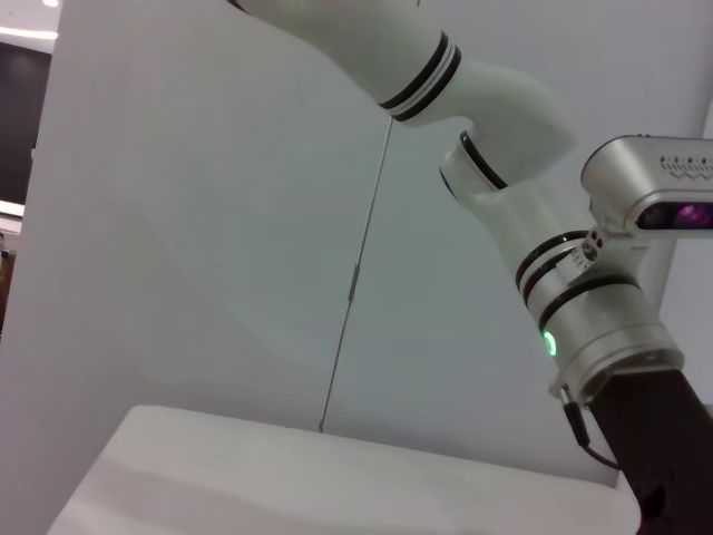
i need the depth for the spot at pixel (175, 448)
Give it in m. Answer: 0.632 m.
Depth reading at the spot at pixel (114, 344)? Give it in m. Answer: 0.738 m.
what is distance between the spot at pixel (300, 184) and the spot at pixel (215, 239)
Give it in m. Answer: 0.111 m.
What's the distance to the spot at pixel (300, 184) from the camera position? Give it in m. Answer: 0.749 m.
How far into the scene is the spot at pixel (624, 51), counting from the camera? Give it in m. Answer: 0.787 m.
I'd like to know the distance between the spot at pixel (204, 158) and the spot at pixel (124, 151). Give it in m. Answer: 0.082 m.
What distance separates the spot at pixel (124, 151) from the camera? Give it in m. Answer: 0.717 m.
